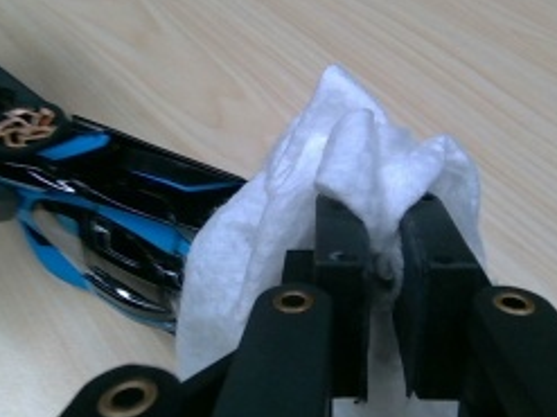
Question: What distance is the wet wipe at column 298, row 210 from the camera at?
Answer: 95 mm or so.

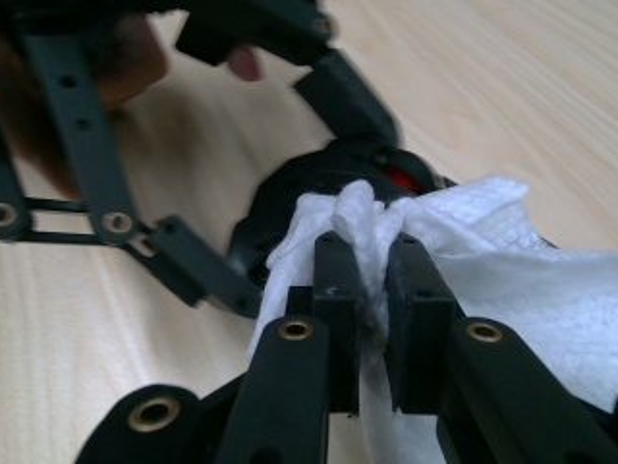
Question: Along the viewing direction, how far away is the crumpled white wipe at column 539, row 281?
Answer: It's about 94 mm away.

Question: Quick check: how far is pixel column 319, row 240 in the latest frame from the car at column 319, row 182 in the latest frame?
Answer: I get 40 mm.

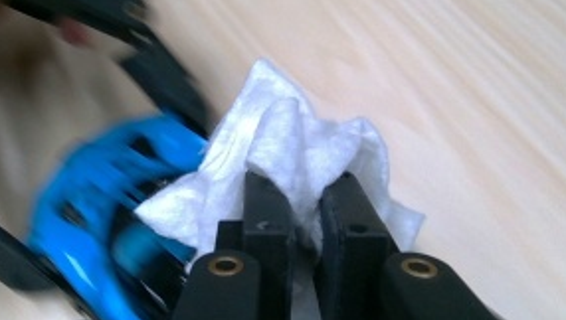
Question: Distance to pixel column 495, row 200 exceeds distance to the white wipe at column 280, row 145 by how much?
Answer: I'd say 74 mm.

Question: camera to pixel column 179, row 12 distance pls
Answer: Pixel column 179, row 12 sits about 202 mm away.

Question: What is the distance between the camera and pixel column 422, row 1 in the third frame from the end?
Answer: 299 mm or so.

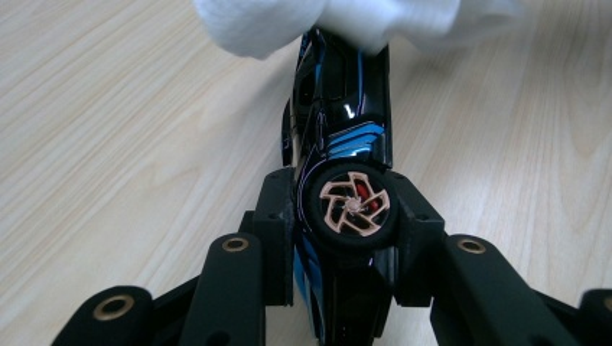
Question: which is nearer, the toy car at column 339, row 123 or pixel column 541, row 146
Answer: It's the toy car at column 339, row 123.

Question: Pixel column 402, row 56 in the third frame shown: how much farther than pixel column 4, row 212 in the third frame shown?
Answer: It's 39 mm farther away.

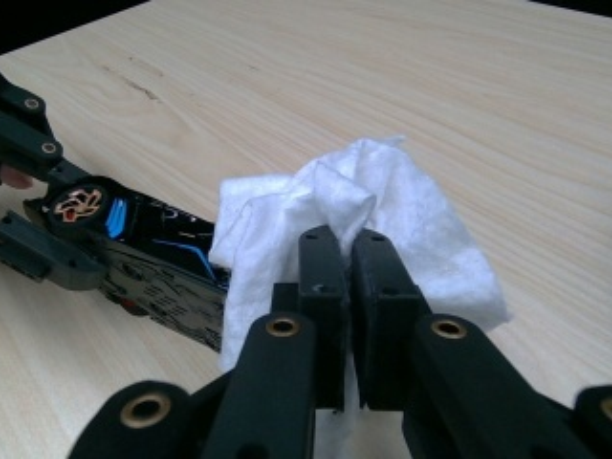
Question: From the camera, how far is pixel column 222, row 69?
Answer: Roughly 348 mm from the viewpoint.

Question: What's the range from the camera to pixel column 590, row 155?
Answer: Somewhere near 245 mm.

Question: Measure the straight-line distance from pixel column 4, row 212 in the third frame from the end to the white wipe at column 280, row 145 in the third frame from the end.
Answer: Around 124 mm.

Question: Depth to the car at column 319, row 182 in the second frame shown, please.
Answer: Close to 123 mm.

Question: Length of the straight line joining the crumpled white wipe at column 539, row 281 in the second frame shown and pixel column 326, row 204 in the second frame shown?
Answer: The distance is about 52 mm.

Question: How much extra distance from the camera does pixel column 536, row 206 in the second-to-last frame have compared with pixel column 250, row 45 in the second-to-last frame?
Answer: Pixel column 536, row 206 in the second-to-last frame is farther by 33 mm.

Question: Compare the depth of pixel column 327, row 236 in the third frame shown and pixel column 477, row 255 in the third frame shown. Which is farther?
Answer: Pixel column 477, row 255 in the third frame shown, by depth.

